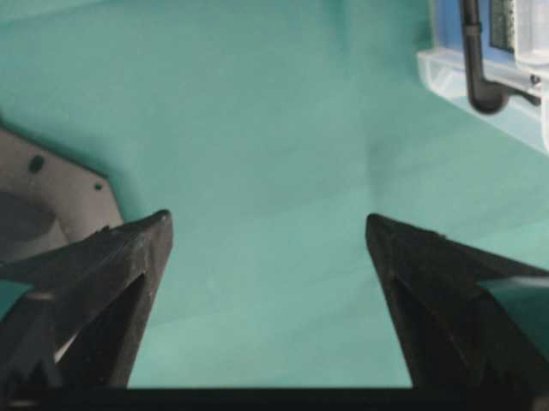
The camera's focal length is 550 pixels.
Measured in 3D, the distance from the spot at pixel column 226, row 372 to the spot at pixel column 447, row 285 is 388 mm.
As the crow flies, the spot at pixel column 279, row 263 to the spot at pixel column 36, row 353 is 348 mm.
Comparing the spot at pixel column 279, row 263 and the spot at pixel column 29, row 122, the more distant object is the spot at pixel column 279, row 263.
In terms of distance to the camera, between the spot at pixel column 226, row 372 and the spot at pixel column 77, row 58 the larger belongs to the spot at pixel column 226, row 372.
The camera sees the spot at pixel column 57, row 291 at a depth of 98 mm.
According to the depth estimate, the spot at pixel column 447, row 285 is 108 mm from the camera.
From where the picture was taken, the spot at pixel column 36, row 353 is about 89 mm away.
